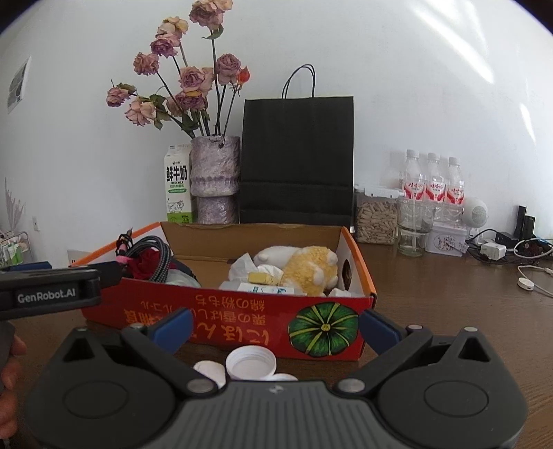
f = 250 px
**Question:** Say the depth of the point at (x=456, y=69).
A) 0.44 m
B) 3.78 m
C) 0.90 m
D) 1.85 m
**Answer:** A) 0.44 m

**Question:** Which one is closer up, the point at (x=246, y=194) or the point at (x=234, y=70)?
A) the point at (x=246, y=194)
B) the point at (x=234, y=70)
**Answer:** B) the point at (x=234, y=70)

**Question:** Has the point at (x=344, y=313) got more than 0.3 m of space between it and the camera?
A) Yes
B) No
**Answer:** B) No

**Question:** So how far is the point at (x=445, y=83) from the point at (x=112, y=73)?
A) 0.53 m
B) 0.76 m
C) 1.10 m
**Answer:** C) 1.10 m

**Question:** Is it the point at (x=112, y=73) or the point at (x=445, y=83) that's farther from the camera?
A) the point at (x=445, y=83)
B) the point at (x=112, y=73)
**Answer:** B) the point at (x=112, y=73)

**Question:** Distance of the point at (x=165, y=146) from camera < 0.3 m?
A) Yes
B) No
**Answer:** B) No

